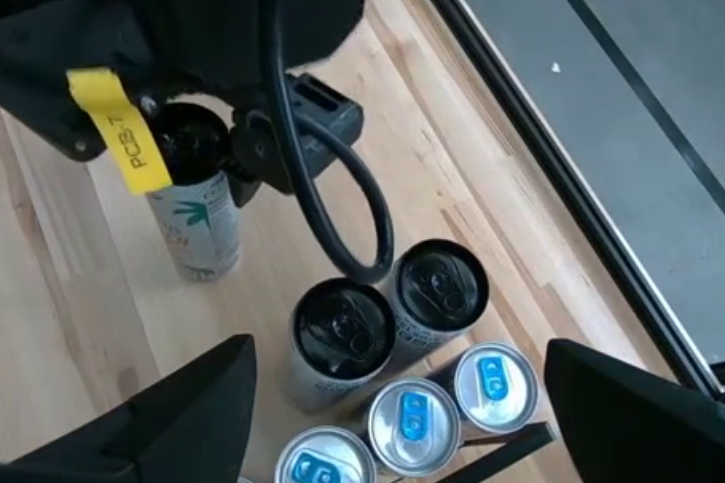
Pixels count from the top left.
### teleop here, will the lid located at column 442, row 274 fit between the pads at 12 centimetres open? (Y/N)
Y

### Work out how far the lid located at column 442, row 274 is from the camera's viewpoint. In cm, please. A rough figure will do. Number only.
29

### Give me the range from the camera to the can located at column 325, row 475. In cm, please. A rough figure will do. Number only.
26

